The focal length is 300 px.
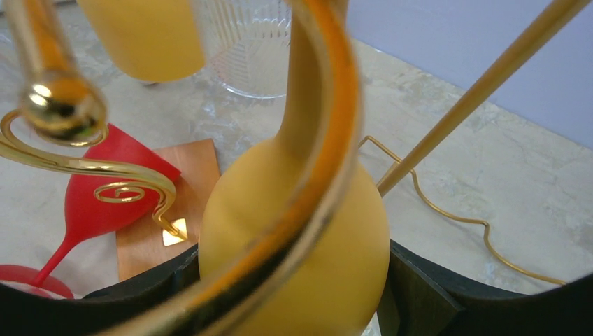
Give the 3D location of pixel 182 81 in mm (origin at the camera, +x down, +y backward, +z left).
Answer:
(-129, -431, 170)

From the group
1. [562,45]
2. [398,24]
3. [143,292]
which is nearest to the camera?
[143,292]

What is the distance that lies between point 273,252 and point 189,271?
0.089 feet

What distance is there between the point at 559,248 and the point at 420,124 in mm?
237

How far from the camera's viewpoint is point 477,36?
408 mm

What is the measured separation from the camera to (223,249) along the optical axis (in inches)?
3.32

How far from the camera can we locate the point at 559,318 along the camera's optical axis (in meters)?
0.038

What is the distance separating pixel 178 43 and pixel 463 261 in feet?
1.241

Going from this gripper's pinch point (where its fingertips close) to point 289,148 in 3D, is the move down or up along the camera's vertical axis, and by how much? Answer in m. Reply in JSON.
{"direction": "up", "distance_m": 0.033}

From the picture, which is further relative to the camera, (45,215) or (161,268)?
(45,215)

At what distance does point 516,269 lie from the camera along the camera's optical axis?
361 mm

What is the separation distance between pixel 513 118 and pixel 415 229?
0.256 meters

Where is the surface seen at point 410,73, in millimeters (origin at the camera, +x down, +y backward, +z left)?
(-157, -479, -171)

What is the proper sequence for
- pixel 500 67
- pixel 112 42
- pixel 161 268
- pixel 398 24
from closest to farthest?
pixel 161 268 < pixel 500 67 < pixel 112 42 < pixel 398 24

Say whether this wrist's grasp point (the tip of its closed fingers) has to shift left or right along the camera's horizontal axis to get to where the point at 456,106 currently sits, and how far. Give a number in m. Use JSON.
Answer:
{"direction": "right", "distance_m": 0.089}

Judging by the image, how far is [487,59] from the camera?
1.399 feet

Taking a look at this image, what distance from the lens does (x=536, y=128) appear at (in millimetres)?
460

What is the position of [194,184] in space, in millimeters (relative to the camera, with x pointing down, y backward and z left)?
(14, -355, 126)

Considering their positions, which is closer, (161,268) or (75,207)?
(161,268)

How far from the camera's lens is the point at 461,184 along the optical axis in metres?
0.409

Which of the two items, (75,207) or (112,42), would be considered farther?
(75,207)

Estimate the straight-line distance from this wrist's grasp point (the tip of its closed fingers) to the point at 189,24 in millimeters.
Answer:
145

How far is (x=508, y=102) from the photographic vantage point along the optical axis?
1.508 ft

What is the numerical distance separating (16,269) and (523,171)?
610 millimetres

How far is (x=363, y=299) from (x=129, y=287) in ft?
0.206

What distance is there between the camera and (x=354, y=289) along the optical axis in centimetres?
8.7

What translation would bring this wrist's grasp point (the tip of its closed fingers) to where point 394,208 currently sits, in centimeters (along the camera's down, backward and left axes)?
(2.1, -23.7, -11.9)
